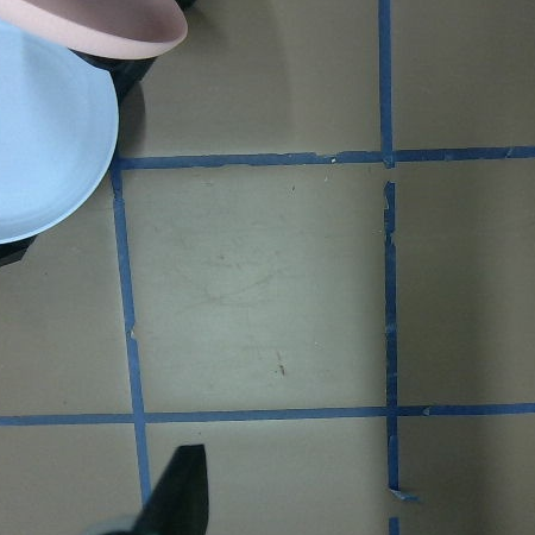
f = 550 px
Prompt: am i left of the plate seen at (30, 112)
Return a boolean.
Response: false

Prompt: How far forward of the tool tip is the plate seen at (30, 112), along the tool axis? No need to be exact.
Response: I'd say 31 cm.

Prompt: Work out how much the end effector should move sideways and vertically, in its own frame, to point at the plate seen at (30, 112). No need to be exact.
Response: The gripper should go 26 cm to the left and 14 cm up.

